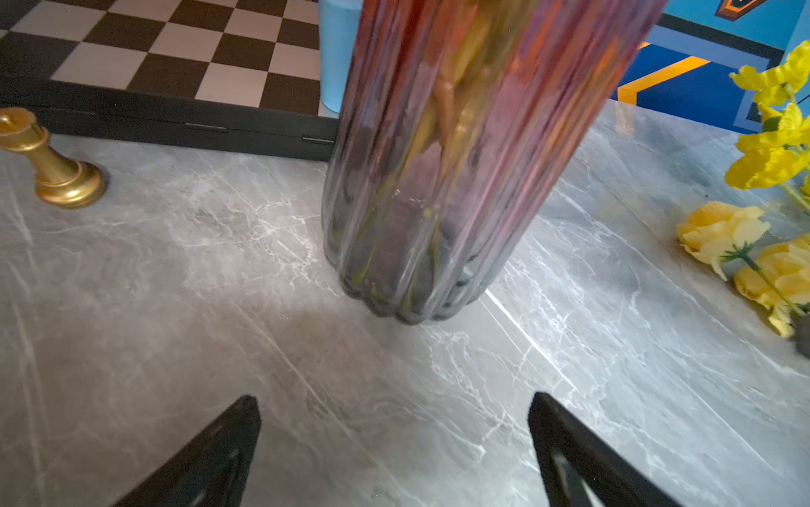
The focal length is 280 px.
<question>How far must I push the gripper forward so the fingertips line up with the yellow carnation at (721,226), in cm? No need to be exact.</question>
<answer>13 cm</answer>
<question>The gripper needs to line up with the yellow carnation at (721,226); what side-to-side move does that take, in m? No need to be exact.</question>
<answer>Right by 0.24 m</answer>
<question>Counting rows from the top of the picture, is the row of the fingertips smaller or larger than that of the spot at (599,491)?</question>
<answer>Smaller</answer>
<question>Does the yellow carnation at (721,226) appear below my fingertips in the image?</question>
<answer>No</answer>
